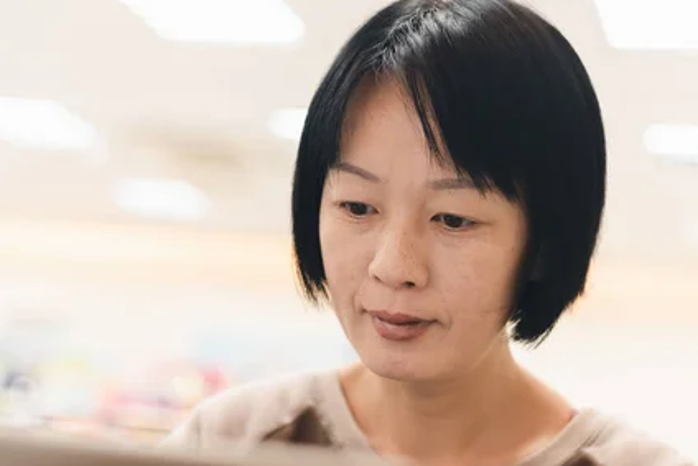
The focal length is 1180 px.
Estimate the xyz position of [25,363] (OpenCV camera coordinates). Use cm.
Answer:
(-122, 49, 442)

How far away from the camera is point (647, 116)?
4.50 m

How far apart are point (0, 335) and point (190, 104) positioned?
415cm

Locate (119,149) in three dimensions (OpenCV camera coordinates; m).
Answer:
(-1.19, -0.43, 6.05)

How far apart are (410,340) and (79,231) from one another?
27.2ft

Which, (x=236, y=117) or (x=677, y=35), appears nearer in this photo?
(x=677, y=35)

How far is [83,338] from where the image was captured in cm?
848

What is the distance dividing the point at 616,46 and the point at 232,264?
5.13 meters

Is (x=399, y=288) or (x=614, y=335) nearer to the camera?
(x=399, y=288)

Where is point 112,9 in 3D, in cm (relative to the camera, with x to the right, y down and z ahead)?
(-80, -75, 393)

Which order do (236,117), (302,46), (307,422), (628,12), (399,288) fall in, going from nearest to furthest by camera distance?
(399,288)
(307,422)
(628,12)
(302,46)
(236,117)

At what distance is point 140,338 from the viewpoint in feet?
27.7

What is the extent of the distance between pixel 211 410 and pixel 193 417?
0.06ft

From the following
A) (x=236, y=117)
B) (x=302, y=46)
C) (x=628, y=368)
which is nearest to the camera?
(x=302, y=46)

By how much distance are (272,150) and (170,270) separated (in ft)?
10.4

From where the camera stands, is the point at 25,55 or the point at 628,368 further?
the point at 628,368

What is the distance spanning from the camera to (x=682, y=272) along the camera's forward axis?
7931 mm

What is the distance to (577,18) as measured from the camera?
3.57 m

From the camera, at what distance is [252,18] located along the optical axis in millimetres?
3878

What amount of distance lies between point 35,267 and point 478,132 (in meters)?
8.49

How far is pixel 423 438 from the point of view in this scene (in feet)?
2.78

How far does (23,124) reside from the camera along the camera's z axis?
5.73m

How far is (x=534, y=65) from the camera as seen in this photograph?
762 mm
